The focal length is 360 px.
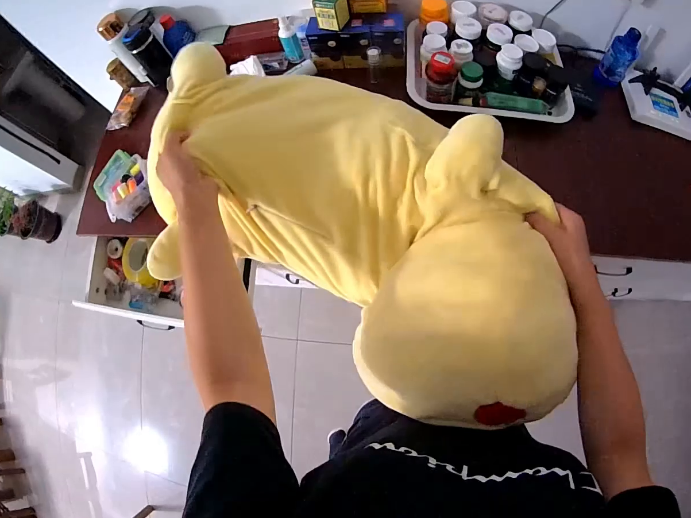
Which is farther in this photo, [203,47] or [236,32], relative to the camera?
[236,32]

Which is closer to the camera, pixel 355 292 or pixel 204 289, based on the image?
pixel 204 289

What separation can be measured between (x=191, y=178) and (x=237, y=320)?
16.4 cm

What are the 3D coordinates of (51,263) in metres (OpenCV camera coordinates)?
(-1.651, 0.024, 1.473)

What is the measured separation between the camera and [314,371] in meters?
1.36

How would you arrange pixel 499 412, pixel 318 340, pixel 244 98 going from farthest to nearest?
pixel 318 340, pixel 244 98, pixel 499 412

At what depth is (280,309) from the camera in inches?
53.39

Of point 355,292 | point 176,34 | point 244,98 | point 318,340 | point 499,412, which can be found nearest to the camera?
point 499,412

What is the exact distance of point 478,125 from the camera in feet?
1.09

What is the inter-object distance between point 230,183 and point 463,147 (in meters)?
0.27

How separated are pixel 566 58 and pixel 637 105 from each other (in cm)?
19.3

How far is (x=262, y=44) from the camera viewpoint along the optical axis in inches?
27.05

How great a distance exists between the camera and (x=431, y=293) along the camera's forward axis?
0.34m

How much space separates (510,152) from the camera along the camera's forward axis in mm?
580

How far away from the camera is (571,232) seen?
340 mm

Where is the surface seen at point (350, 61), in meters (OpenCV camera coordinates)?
(0.006, -0.411, 0.655)

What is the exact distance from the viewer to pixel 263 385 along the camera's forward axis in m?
0.34

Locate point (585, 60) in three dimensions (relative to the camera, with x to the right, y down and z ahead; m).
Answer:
(0.542, -0.460, 0.577)

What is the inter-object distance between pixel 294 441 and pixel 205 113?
1300mm

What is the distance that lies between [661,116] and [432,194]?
26.32 inches

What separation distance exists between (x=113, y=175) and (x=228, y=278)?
56.1cm

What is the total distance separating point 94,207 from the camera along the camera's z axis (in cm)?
67.4

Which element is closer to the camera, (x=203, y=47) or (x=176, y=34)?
(x=203, y=47)
